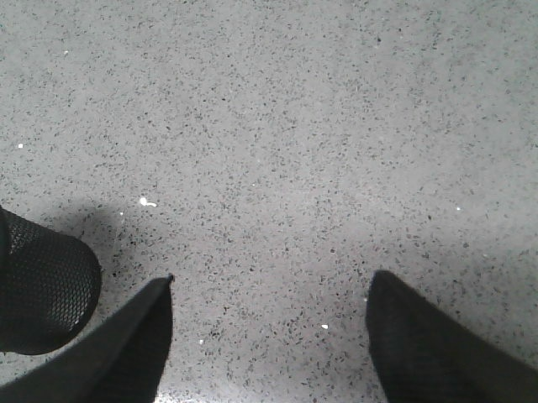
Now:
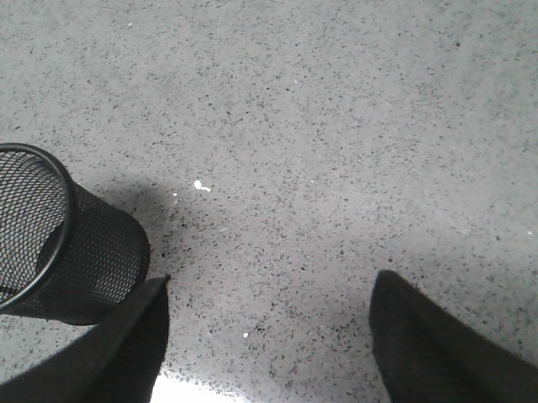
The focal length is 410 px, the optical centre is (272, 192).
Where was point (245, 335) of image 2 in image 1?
[201, 342]
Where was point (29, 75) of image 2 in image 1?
out of view
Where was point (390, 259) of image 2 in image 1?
[332, 250]
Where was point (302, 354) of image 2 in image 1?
[256, 352]
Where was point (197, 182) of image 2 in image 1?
[142, 199]
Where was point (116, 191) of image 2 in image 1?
[63, 218]
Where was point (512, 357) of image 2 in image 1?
on the gripper
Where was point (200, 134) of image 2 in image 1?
[142, 152]
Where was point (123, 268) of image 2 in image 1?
[75, 292]
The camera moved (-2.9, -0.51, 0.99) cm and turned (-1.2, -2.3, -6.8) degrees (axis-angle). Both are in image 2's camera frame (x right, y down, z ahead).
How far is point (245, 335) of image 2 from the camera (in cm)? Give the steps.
Match in image 1: (201, 342)
Lens distortion: small
With the camera's turn undone = (201, 342) rotated by (1.2, 2.3, 6.8) degrees = (202, 323)
Shift in x = 202 - 245 = -43 px
Pixels from centre = 202 - 272 = -70 px
Depth = (focal length * move right - pixels from centre * move ahead) / shift = (410 * (-2.9) - (-70) * 0.99) / (-43) = (-1189 - (-69.3)) / (-43) = -1119.7 / (-43) = 26.0 cm
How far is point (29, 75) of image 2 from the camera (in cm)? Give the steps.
Match in image 1: out of view, so can't triangulate
Depth by eye ~ 36.1 cm
